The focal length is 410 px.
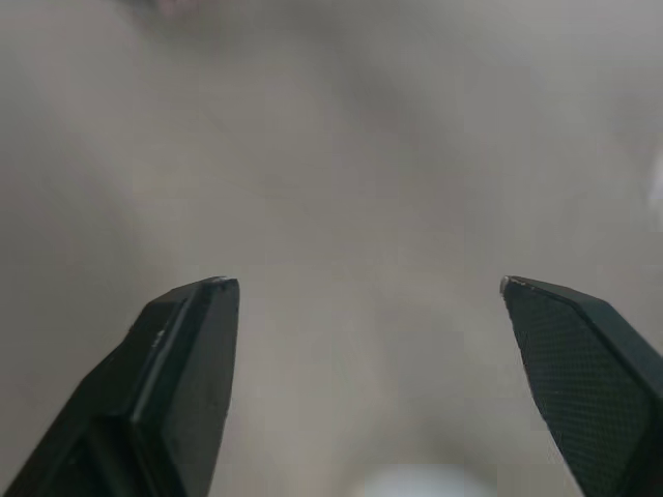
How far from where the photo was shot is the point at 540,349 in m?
0.085

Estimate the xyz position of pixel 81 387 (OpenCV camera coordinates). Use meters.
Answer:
(-0.036, 0.019, 0.057)

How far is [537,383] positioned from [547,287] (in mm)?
21

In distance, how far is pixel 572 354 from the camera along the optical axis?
0.073 metres

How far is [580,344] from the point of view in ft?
0.231

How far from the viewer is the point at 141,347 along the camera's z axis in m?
0.062

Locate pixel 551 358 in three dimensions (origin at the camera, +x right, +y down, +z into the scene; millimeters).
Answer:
(43, 21, 80)

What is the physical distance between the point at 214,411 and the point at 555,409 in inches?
2.56

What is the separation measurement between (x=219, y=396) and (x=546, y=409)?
0.214ft

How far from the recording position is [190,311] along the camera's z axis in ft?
0.234

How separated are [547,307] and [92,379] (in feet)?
0.266

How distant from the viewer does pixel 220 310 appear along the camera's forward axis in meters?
0.083

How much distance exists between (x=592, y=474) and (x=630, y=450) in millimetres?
11

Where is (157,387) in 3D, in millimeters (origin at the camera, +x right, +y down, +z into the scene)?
(-25, 19, 57)

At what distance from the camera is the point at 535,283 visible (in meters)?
0.091

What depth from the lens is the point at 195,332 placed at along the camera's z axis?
68mm

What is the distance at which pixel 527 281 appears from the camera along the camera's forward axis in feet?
0.303
